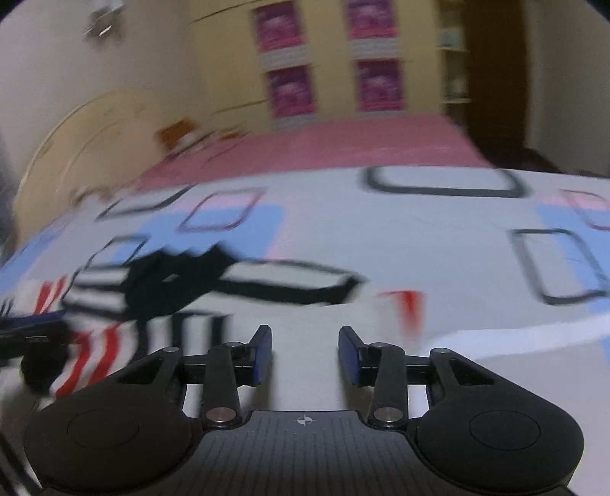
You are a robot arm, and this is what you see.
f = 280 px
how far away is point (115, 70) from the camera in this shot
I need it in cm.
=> 121 cm
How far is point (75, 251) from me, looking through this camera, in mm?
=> 406 mm
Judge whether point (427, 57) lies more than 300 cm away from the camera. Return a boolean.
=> false
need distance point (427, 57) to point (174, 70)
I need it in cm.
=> 201 cm
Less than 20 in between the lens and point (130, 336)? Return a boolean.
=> true
